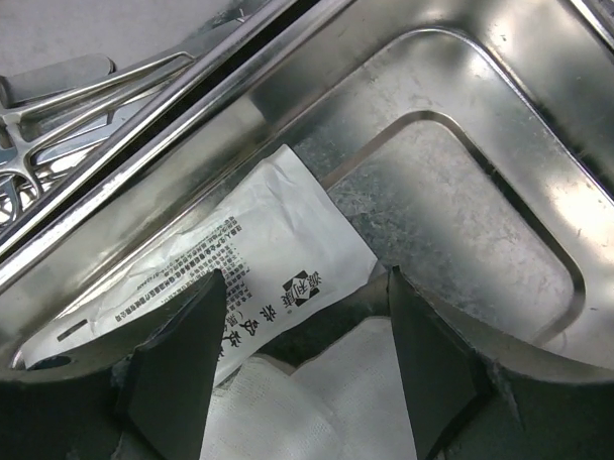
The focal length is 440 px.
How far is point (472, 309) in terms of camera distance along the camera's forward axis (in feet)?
0.49

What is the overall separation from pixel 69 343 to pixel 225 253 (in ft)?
0.21

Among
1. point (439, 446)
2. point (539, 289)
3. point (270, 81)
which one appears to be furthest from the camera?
point (539, 289)

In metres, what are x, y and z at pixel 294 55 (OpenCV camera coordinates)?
(-0.003, -0.048, 0.120)

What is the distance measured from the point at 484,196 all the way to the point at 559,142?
0.101 ft

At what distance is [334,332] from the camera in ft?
0.50

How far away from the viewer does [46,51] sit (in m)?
0.17

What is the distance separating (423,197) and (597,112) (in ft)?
0.19

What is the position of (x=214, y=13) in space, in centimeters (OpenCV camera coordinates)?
(-3.4, -8.0, 16.1)

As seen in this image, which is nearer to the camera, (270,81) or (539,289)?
(270,81)

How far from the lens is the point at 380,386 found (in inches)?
5.64

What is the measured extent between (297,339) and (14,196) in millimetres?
116

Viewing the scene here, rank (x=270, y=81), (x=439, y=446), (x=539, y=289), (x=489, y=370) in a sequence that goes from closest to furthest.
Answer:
(x=489, y=370)
(x=439, y=446)
(x=270, y=81)
(x=539, y=289)

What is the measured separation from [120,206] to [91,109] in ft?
0.18

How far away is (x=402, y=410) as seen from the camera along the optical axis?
0.14m

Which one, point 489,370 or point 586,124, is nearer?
point 489,370

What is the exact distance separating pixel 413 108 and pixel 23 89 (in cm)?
14.6

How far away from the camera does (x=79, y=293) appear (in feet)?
0.52

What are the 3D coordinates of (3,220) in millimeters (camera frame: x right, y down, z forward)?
(-112, -4, 162)

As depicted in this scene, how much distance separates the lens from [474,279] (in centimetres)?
15.1

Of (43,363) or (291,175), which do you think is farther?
(291,175)

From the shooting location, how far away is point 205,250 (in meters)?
0.15

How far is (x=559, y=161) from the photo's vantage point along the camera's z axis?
147 mm
